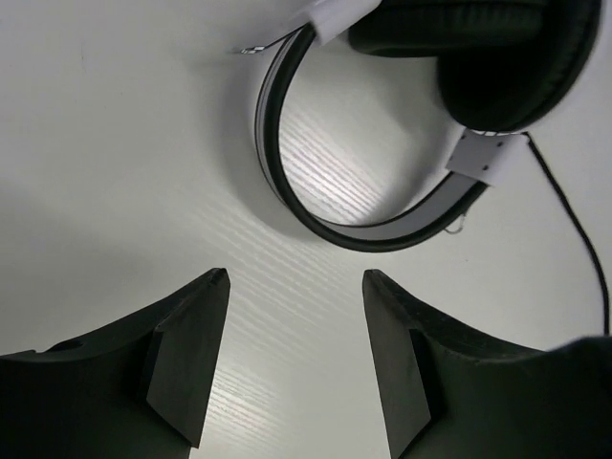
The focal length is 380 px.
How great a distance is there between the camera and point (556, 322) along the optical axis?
35.7 centimetres

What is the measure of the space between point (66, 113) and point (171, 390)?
15.6 cm

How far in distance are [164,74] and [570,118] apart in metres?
0.33

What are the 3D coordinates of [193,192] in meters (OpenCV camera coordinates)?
(-0.064, -0.023, 0.208)

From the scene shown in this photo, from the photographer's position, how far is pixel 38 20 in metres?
0.17

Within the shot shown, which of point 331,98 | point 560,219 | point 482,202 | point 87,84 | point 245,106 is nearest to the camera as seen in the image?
point 87,84

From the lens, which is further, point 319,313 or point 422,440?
point 319,313

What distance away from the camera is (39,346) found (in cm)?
18.8

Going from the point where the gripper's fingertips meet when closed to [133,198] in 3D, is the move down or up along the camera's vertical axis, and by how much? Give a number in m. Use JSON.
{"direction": "up", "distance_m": 0.035}

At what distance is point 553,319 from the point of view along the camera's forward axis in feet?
1.16

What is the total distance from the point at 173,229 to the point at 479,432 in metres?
0.18

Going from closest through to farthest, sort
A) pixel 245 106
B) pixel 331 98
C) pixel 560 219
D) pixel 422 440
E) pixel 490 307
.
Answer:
pixel 422 440, pixel 245 106, pixel 331 98, pixel 490 307, pixel 560 219

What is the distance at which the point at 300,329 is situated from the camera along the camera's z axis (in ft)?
0.81

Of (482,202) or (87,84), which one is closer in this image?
(87,84)

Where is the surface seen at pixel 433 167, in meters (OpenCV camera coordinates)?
(0.091, -0.049, 0.272)

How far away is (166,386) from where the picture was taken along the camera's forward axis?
87mm

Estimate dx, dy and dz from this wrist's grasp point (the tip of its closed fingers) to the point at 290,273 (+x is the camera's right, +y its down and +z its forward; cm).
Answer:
(-0.6, 0.9, 8.8)

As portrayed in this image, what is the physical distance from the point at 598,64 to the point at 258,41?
313 millimetres

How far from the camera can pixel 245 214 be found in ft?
0.72

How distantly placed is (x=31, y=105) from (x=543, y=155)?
0.36 m

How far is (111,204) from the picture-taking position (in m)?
0.19

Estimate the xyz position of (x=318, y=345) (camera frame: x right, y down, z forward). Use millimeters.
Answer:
(7, 75, 254)

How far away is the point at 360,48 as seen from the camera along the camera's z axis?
0.631ft

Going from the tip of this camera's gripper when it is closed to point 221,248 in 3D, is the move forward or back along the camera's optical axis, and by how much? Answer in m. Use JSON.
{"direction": "forward", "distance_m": 0.068}

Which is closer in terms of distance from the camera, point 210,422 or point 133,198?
point 133,198

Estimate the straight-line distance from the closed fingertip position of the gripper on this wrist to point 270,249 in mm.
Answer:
83

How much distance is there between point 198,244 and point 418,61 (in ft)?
0.62
